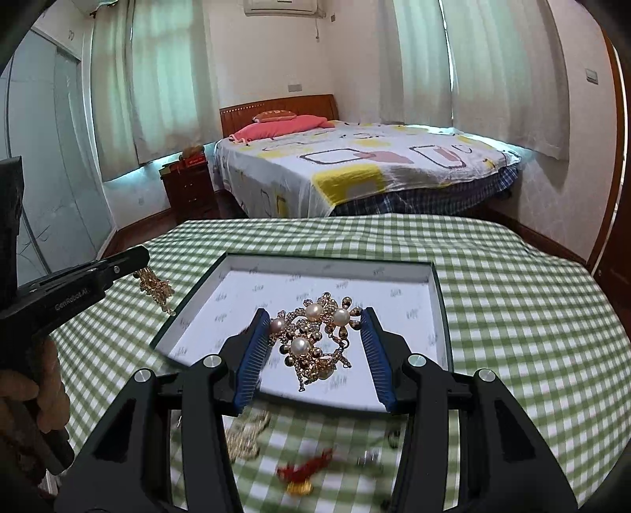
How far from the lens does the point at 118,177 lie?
1.707 metres

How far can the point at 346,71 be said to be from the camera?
2.124 m

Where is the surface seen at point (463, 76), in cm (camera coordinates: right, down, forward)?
(99.3, -119.4, 107.1)

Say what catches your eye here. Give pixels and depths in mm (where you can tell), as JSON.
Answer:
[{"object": "desk", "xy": [512, 296], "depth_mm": 272}, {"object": "white box", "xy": [398, 315], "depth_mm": 284}, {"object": "pearl brooch", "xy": [315, 335], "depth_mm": 120}, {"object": "red trinket", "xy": [303, 471]}]

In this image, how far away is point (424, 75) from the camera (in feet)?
4.331

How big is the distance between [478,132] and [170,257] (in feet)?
5.836

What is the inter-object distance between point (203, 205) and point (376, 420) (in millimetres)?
2278

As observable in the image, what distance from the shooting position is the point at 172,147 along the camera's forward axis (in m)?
1.921

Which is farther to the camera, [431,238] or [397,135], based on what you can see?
[397,135]

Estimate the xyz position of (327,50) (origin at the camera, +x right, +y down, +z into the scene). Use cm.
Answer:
(14.8, -248.2, 218.1)

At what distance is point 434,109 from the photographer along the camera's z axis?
55.40 inches

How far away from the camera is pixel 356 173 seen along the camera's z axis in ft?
2.061

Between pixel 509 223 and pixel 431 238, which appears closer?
pixel 431 238

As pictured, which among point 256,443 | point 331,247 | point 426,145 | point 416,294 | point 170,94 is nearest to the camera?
point 256,443

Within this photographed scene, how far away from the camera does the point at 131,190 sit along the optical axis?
1.908 meters

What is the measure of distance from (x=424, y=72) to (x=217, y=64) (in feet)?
6.493

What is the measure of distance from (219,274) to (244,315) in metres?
0.100

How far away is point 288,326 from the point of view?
12.8cm
